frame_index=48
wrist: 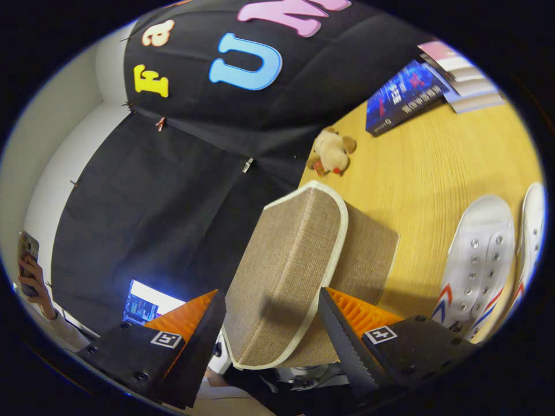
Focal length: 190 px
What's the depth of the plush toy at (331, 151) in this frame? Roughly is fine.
52 cm
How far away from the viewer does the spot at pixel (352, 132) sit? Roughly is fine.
56 cm
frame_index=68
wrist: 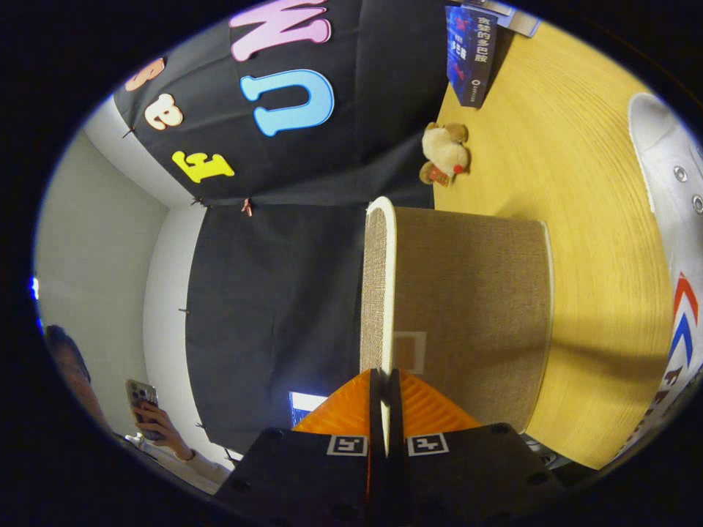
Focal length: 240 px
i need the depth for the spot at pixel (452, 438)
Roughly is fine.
6 cm
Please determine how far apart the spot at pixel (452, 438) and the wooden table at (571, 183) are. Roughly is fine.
24 cm
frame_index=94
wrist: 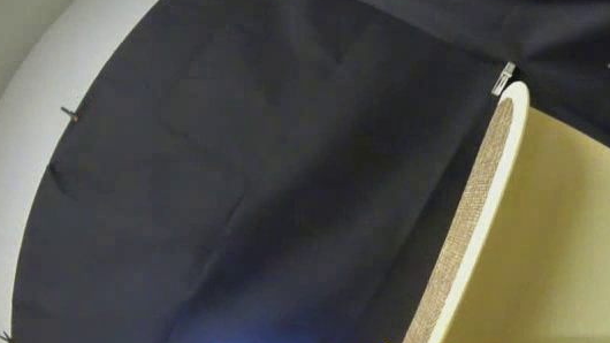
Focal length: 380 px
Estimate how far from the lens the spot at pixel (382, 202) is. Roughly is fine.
89 cm
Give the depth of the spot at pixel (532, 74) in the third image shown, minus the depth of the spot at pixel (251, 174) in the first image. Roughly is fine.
-32 cm
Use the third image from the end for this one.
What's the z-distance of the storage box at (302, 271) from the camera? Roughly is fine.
18 cm
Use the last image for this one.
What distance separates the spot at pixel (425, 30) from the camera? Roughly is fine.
101 cm
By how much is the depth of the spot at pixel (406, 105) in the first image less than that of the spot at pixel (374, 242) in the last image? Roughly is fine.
60 cm
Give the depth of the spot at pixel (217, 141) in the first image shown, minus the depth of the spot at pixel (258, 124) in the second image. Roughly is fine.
45 cm
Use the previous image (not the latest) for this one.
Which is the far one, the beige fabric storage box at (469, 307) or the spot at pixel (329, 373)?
the spot at pixel (329, 373)
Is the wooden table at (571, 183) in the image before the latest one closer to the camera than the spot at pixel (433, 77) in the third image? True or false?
true
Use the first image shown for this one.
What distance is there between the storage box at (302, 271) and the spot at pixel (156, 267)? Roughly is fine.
107 cm
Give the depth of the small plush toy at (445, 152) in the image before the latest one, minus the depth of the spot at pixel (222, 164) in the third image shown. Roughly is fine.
-58 cm
